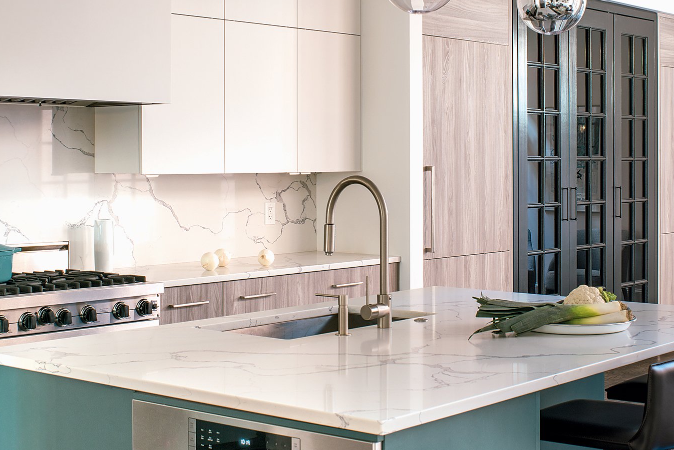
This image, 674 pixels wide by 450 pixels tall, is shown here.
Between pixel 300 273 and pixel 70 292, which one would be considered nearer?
pixel 70 292

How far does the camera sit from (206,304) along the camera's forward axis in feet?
14.8

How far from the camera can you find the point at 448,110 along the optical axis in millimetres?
5683

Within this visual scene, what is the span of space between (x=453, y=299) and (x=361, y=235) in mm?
1944

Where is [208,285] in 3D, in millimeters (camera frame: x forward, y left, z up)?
(4509, 571, -270)

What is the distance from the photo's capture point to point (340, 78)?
549 centimetres

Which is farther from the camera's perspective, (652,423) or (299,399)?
(652,423)

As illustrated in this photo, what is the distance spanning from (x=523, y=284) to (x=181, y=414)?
4.34 metres

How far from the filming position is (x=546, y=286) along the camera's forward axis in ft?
21.5

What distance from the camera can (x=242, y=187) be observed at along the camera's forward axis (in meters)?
5.44

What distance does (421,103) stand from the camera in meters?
5.49

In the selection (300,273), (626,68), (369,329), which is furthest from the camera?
(626,68)

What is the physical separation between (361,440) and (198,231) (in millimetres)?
3401

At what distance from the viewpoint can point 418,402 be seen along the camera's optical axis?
2025mm

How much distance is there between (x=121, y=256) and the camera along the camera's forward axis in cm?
486

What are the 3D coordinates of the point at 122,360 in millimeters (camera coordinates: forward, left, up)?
(2500, 529, -332)

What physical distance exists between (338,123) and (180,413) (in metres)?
3.41

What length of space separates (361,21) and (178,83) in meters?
1.40

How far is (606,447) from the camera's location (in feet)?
8.78

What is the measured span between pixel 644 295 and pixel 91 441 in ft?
19.6

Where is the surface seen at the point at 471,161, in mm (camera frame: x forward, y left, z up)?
(5873, -785, 374)

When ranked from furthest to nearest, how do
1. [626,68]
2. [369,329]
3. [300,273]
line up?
[626,68], [300,273], [369,329]
